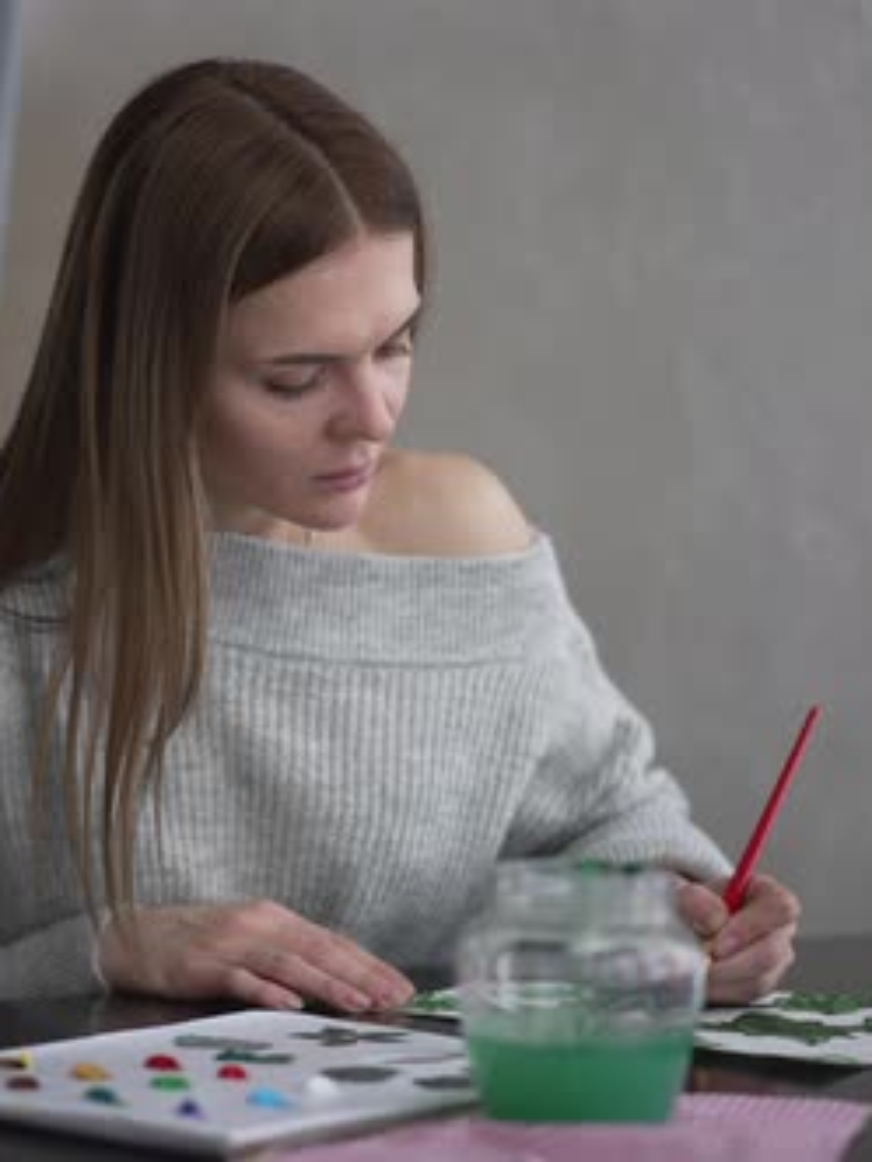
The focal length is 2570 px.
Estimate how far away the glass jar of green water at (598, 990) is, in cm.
96.9
